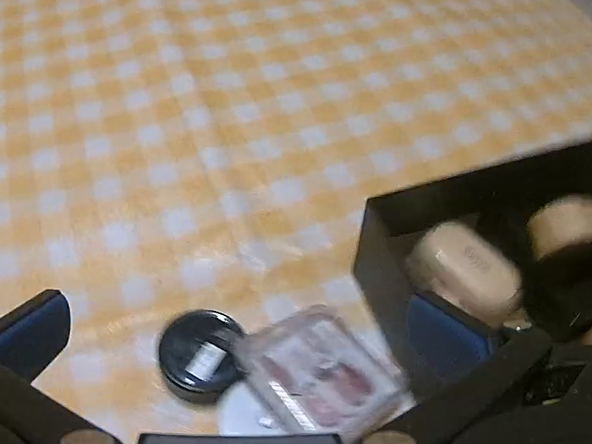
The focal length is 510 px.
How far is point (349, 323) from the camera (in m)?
0.282
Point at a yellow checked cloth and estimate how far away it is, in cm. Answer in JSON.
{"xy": [153, 131], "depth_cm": 37.3}
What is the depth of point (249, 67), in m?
0.423
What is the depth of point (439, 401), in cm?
6.9
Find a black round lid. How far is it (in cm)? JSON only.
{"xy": [199, 366], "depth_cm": 24.9}
